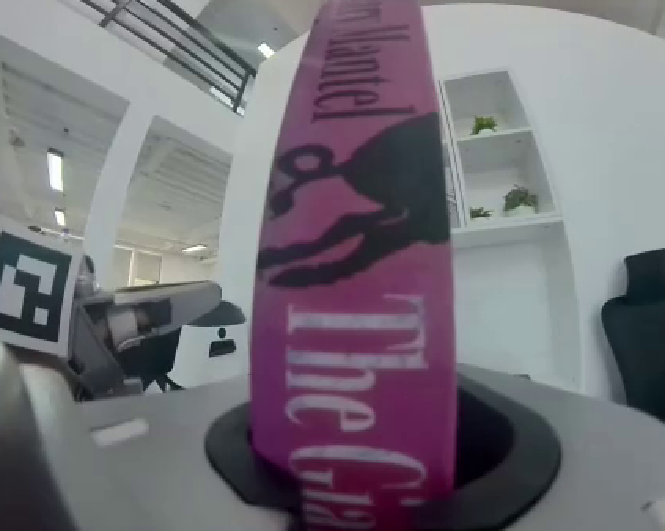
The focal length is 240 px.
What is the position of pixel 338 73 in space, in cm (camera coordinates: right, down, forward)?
(-0.1, -7.8, 8.0)

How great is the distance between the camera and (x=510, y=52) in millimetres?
718

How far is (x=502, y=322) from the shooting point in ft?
2.301

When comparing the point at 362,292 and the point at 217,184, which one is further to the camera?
the point at 217,184

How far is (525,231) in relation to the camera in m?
0.577

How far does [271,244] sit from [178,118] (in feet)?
7.460

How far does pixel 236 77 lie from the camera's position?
2243 mm

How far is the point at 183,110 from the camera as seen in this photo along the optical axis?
162.1 centimetres

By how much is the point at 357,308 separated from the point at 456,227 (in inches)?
29.21

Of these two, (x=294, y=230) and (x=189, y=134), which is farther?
(x=189, y=134)

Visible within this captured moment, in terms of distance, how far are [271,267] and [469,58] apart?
1.517 metres

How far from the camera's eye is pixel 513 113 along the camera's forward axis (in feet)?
2.039

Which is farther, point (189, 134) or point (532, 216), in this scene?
point (189, 134)

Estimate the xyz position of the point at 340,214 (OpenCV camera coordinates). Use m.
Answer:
(0.002, -0.015, 0.067)

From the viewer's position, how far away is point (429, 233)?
60mm

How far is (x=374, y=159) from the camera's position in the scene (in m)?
0.068

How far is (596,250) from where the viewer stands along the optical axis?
0.510m

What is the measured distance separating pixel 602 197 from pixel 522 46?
92.6 cm

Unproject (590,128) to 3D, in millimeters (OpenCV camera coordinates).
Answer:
(1015, -556, 512)

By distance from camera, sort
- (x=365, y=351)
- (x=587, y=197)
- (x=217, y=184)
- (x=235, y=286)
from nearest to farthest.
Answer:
(x=365, y=351) < (x=587, y=197) < (x=235, y=286) < (x=217, y=184)

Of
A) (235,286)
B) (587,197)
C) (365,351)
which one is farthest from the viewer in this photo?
(235,286)

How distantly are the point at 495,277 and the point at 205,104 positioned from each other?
2488 millimetres
